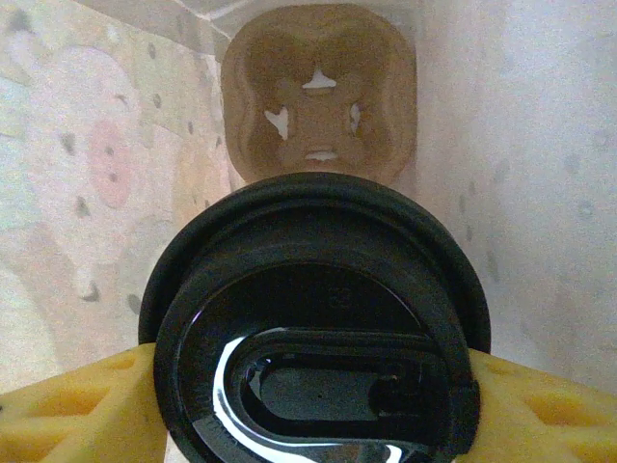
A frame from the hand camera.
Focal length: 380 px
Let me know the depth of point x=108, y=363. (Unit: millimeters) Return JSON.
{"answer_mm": 81}

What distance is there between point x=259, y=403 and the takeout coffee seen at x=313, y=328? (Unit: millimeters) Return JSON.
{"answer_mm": 22}

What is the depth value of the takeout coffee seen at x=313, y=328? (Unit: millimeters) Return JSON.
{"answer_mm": 77}

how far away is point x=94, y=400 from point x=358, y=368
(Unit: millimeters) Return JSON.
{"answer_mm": 50}

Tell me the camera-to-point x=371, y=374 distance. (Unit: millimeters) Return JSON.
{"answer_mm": 77}

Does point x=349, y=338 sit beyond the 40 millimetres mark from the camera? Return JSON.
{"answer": true}

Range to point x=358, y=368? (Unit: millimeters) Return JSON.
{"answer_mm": 77}

